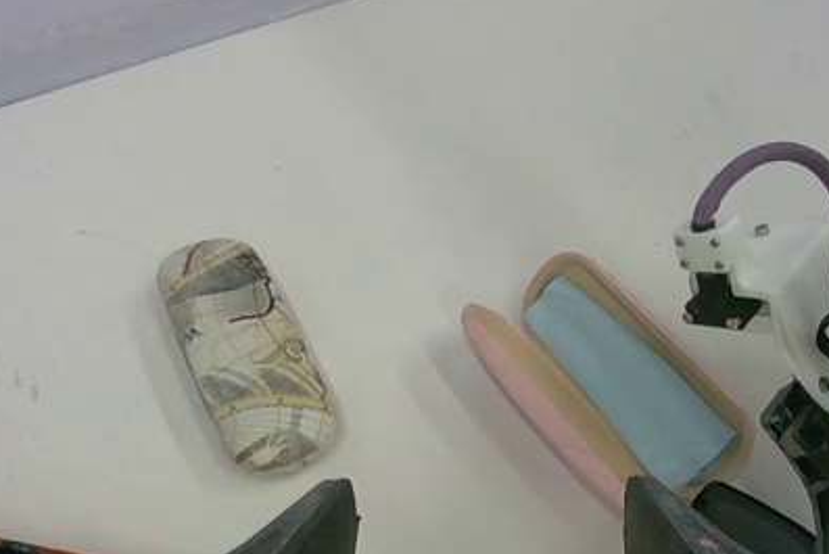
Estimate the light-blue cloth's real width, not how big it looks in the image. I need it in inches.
Probably around 1.8 inches.

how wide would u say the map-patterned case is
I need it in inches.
I'd put it at 2.4 inches.

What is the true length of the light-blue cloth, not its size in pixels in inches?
Looks like 5.4 inches.

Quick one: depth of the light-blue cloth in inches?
Looks like 17.1 inches.

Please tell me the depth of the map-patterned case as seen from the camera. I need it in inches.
About 16.6 inches from the camera.

